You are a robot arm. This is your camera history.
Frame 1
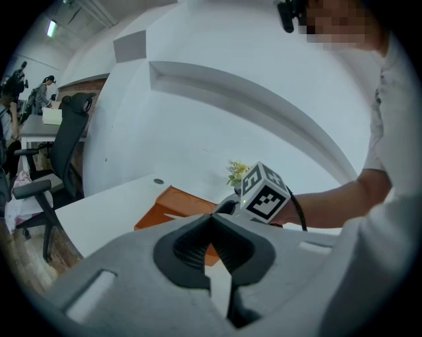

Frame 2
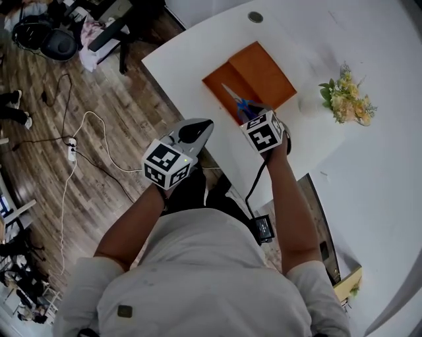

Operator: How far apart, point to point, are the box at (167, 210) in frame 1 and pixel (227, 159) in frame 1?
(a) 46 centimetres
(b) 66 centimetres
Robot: a
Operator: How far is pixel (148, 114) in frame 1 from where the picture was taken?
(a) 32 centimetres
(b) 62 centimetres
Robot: b
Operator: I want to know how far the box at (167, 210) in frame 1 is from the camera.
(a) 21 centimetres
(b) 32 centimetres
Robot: b
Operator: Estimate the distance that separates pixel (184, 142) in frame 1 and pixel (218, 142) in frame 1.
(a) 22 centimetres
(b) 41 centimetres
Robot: a
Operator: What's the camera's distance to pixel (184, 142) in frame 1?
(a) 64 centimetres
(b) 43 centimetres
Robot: a
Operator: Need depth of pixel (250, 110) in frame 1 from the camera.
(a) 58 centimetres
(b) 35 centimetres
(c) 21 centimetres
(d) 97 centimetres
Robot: a
